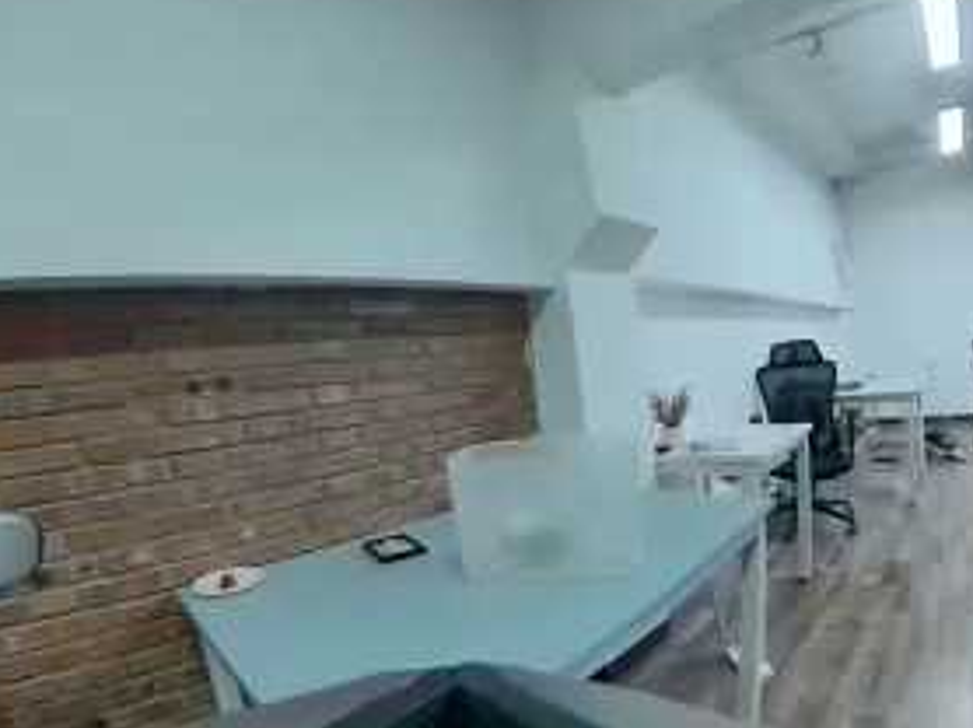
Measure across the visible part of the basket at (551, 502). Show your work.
Real size ≈ 33.4 cm
Edge pixels: (453, 511), (642, 504)
Apparent size = sqrt((642 - 453)^2 + (511 - 504)^2) = 189 px
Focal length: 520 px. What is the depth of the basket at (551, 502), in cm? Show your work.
Depth = focal length * real size / apparent size = 520 * 33.4 / 189 = 91.9 cm
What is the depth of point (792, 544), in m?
2.601
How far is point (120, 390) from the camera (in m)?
0.988
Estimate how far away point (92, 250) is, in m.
0.854
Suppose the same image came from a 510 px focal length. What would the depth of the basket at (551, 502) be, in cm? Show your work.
Depth = focal length * real size / apparent size = 510 * 33.4 / 189 = 90.1 cm
